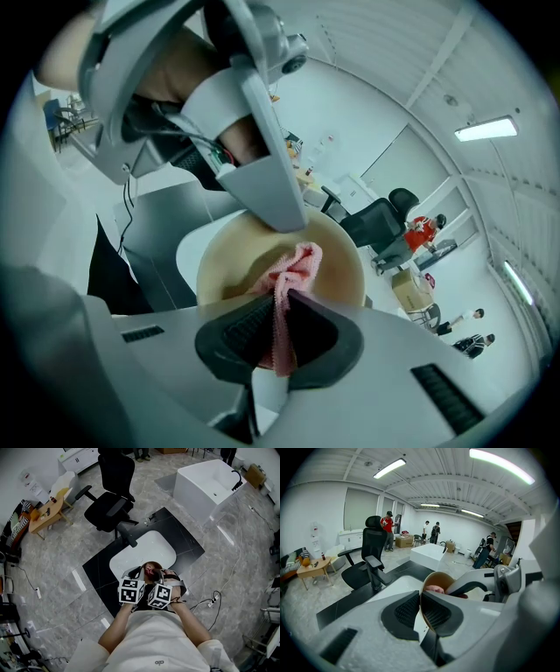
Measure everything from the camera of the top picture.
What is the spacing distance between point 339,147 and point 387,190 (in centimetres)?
154.5

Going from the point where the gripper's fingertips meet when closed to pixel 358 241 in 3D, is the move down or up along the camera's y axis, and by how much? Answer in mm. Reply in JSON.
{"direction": "down", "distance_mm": 75}

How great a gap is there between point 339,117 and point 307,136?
2.925 feet

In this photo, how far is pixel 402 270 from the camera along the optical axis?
9.185 feet

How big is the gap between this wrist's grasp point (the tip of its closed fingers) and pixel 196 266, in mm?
251

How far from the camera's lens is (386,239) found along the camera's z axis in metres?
0.730

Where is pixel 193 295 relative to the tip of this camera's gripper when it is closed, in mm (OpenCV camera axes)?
(-179, 94, 119)

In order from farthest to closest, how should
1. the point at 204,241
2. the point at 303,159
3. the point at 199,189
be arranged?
the point at 303,159, the point at 199,189, the point at 204,241

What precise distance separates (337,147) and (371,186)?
49.72 inches

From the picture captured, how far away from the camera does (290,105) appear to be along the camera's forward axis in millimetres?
2738

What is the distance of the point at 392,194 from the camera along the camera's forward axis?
2.946ft

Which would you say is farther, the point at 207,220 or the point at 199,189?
the point at 199,189

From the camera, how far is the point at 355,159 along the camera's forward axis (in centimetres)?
269.0

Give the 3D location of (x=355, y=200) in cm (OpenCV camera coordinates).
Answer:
(162.4, -56.0, 271.4)

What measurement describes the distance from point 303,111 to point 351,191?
2.320m

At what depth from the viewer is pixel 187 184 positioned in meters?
0.397

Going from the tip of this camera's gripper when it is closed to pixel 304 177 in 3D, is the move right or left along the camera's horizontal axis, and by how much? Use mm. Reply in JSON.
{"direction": "right", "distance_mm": 337}

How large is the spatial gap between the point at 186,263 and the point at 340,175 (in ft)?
11.351

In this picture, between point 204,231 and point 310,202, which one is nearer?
point 204,231

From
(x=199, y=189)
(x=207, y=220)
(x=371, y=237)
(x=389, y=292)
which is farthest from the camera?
(x=389, y=292)

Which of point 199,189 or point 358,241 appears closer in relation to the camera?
point 199,189

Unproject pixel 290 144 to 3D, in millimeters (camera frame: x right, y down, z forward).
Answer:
(159, -1839, 2754)

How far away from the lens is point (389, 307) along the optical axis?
69.05 inches

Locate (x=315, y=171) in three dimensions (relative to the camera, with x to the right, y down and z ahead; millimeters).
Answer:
(856, -1391, 3212)

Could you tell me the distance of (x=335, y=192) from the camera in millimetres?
2387

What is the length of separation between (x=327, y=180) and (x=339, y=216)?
2732 millimetres

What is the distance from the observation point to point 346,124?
241.5 cm
